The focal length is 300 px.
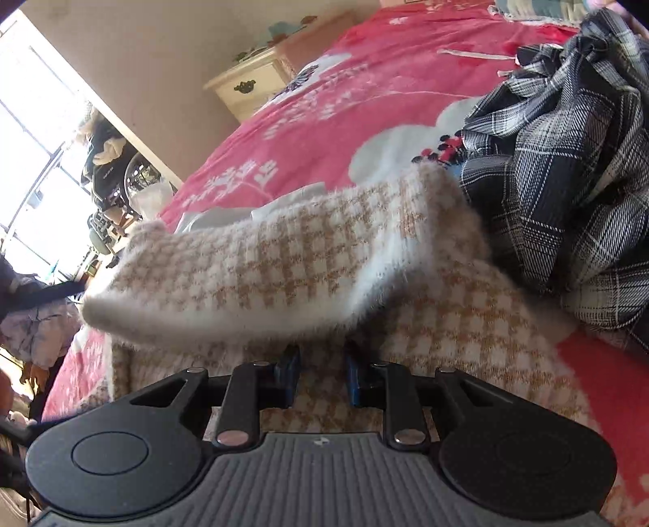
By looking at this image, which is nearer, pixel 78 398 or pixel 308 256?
pixel 308 256

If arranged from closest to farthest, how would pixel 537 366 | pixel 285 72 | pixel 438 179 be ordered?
1. pixel 537 366
2. pixel 438 179
3. pixel 285 72

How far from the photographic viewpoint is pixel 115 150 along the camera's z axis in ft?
4.010

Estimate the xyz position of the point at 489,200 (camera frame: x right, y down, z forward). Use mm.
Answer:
(86, -39, 136)

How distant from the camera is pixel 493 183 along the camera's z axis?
13.4 centimetres

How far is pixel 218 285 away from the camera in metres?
0.125

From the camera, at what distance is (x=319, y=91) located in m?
0.415

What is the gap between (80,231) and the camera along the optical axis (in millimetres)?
2167

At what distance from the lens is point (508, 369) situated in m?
0.097

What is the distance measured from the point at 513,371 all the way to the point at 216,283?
0.127 m

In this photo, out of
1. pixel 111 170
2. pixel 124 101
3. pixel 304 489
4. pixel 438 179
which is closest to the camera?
pixel 304 489

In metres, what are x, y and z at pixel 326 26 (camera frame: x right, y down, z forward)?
(0.015, -0.798, 0.720)

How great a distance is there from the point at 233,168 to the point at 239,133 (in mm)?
134

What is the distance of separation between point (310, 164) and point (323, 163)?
0.058 feet

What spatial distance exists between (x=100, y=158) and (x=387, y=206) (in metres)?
1.747

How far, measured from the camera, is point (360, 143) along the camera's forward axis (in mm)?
282

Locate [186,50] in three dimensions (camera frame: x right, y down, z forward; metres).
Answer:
(-0.612, -1.024, 0.983)

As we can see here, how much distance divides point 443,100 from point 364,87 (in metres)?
0.137

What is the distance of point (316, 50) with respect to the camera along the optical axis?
0.734 metres

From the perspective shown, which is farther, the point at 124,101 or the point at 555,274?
the point at 124,101

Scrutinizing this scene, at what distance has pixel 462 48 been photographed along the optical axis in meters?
0.303

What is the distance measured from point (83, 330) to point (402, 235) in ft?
1.763
